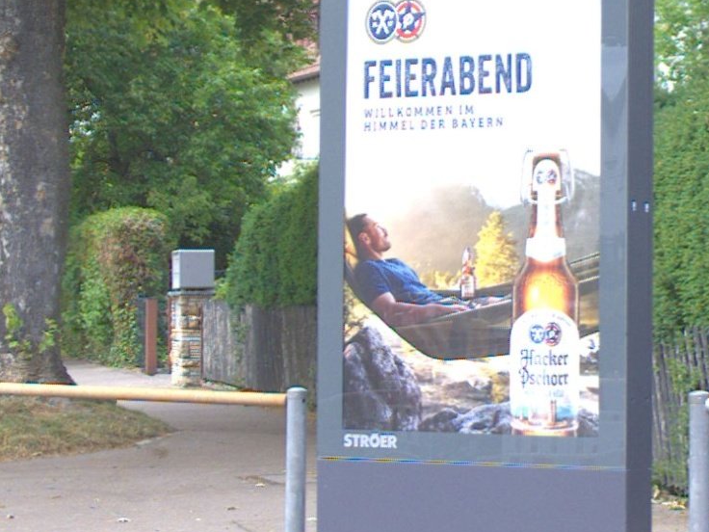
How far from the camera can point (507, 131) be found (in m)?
12.2

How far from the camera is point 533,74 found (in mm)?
12077

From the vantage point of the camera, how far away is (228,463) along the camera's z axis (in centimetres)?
2148

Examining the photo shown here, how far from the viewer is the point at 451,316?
40.5ft

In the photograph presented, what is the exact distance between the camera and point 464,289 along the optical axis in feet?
40.4

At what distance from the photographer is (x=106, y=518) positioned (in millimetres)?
17465

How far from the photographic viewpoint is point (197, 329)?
4255cm

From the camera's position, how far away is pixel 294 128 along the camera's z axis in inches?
2014

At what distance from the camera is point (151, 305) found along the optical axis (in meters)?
44.1
